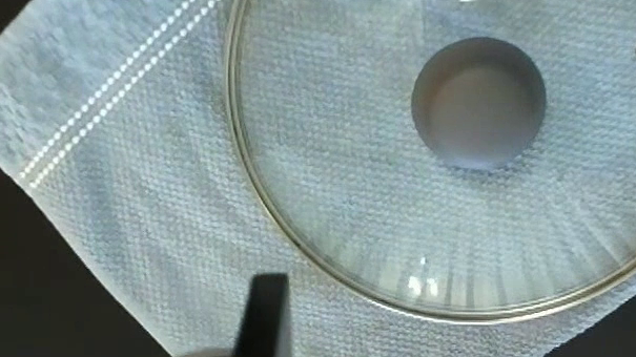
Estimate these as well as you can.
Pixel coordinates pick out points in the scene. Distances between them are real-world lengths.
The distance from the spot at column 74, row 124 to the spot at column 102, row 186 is 3.8 cm.
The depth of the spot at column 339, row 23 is 40.2 cm.
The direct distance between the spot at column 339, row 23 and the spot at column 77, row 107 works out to 15.3 cm.
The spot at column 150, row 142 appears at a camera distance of 43.5 cm.
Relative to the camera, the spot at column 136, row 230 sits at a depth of 45.7 cm.
